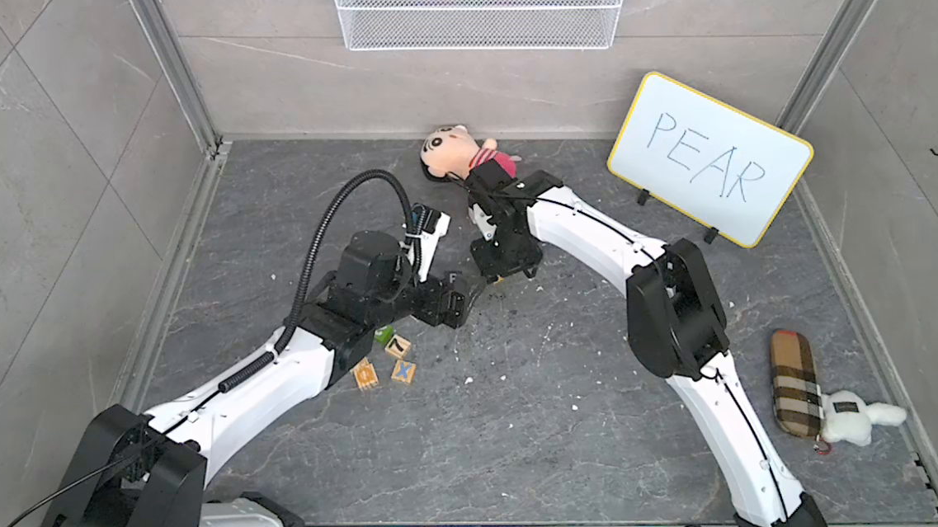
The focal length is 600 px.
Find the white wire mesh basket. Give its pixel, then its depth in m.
(570, 7), 0.897 m
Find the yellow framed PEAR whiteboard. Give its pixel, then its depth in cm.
(737, 175), 101.9 cm
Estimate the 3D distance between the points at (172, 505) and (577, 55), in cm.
93.5
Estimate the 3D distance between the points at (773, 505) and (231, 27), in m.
1.066
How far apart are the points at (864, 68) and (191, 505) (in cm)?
116.3
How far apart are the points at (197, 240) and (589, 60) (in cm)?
79.2
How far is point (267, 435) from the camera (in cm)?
86.2
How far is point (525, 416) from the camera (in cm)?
87.8
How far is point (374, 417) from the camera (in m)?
0.876
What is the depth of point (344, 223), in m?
1.094
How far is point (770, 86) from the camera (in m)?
1.180
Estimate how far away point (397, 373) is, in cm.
90.7
